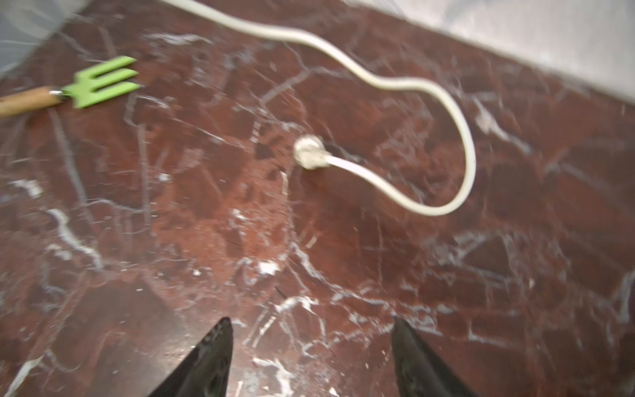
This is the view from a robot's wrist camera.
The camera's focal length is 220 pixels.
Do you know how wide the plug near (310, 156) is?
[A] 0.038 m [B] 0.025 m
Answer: A
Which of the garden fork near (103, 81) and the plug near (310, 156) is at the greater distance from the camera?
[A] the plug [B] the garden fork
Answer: B
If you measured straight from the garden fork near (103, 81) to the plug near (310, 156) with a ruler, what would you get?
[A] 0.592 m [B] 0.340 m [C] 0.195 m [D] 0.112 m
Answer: B
